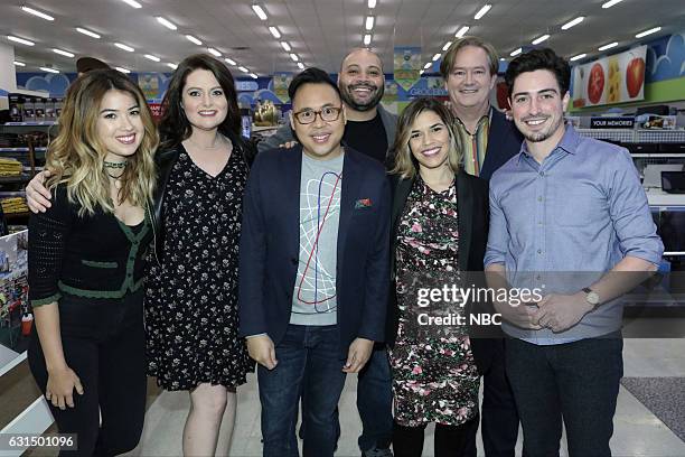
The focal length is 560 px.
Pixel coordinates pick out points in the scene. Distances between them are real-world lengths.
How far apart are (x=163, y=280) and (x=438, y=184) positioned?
1.09 m

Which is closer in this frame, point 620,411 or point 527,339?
point 527,339

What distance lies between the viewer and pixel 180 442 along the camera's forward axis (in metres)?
3.00

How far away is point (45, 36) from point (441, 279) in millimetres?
16012

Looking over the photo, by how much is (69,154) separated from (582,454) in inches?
78.8

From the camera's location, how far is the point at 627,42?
16531mm

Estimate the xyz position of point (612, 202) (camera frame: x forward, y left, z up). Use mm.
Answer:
(1767, -856, 83)

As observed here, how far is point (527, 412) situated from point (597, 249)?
2.03 feet

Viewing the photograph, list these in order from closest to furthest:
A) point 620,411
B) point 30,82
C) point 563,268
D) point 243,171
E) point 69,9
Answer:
point 563,268 < point 243,171 < point 620,411 < point 69,9 < point 30,82

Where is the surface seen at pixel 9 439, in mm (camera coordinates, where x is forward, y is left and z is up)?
(2613, 1560, -989)

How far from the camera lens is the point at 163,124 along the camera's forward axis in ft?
7.20

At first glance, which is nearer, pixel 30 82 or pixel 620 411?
pixel 620 411

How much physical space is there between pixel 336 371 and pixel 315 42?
598 inches

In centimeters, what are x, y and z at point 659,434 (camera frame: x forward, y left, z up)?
(308, -175, -113)

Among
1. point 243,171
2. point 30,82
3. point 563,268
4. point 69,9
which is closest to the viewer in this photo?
point 563,268

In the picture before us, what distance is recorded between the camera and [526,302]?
1.90 meters

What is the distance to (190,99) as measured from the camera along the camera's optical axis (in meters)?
2.10

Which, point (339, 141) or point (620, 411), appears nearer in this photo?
point (339, 141)

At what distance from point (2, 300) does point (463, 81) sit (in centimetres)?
234

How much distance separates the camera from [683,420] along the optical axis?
3.22 m

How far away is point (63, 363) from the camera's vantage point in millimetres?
1894

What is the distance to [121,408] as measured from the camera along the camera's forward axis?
7.14ft

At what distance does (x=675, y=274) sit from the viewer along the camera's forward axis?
5863 mm
